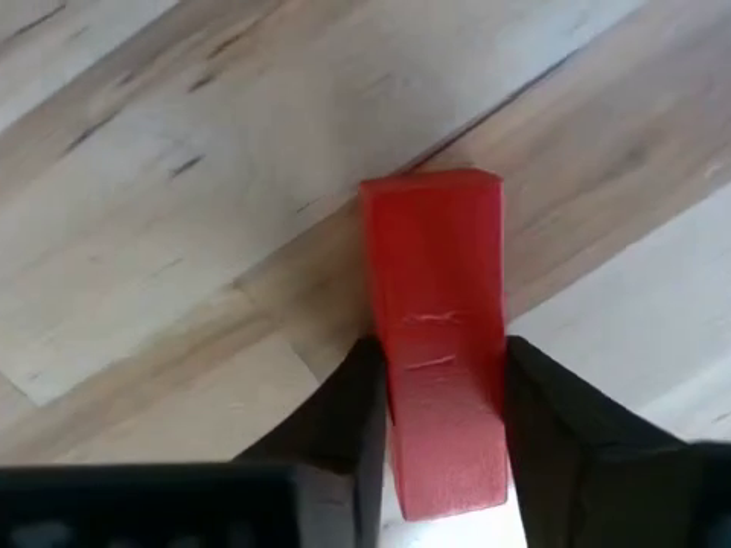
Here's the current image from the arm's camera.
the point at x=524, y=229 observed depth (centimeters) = 9.9
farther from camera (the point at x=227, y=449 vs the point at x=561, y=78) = point at x=227, y=449
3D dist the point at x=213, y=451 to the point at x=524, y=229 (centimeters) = 8.3
